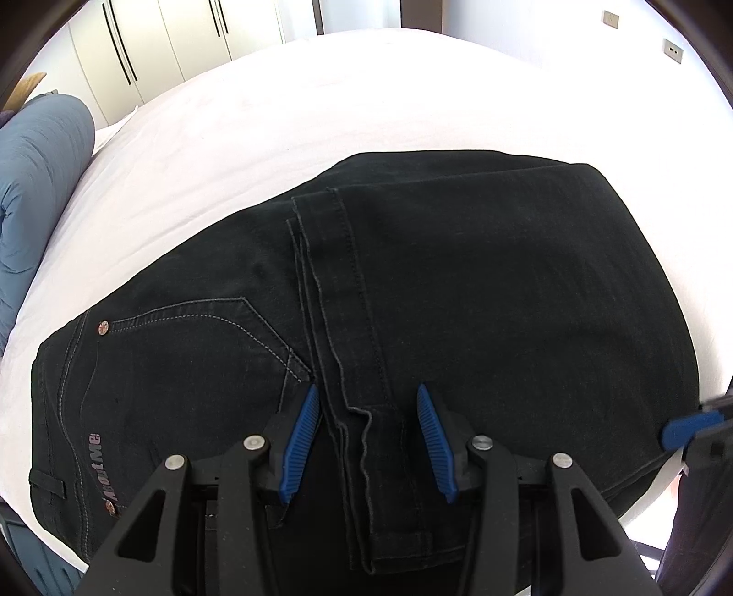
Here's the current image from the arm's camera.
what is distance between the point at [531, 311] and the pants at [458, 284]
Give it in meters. 0.042
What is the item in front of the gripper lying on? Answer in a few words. On a white bed
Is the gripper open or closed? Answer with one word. Open
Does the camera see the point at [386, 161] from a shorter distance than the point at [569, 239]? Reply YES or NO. NO
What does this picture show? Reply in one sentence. A gripper with blue-tipped fingers is over a pair of folded black pants on a white bed, with white cabinets in the background.
